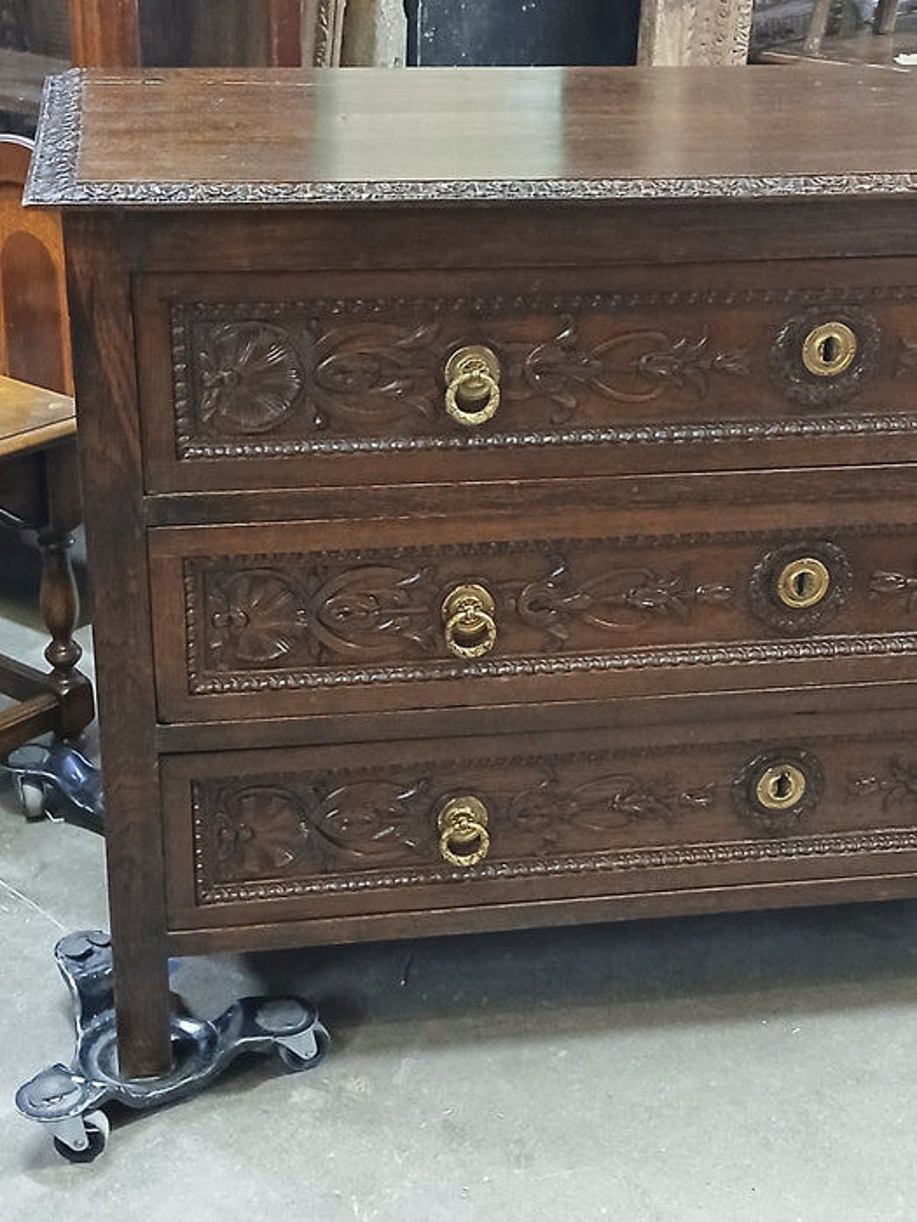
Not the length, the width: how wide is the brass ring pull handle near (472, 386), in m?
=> 0.043 m
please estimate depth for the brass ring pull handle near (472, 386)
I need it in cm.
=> 188.0 cm
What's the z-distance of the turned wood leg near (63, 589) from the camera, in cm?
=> 258.3 cm
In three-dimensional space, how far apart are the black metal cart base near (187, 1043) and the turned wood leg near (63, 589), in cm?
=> 65.1 cm
